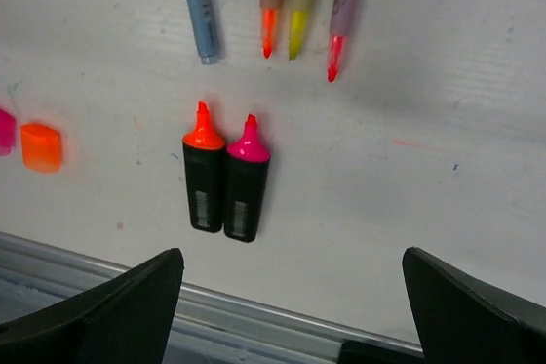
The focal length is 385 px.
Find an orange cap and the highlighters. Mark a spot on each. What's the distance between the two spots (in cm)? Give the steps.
Orange cap: at (42, 145), depth ≈ 26.8 cm
Highlighters: at (224, 184), depth ≈ 25.3 cm
Difference in the image plane ≈ 13.4 cm
Depth difference = 26.8 - 25.3 = 1.5 cm
Straight-line distance = √(difference in the image plane² + depth difference²) = √(13.4² + 1.5²) = 13.5 cm
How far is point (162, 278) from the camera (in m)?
0.123
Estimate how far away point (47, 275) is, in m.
0.368
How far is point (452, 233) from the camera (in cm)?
24.7
